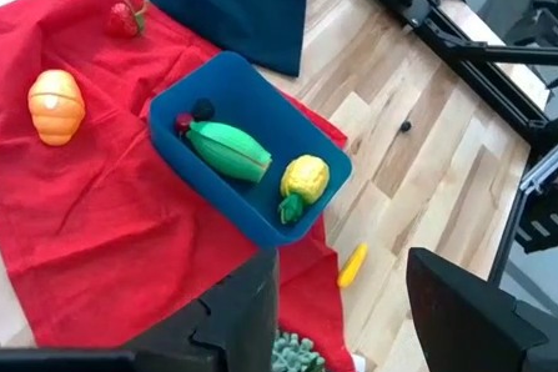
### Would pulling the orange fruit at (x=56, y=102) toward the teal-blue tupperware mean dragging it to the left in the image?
No

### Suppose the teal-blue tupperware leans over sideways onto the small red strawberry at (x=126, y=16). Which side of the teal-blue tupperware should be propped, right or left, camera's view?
Left

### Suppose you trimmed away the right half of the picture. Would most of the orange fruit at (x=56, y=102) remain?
Yes

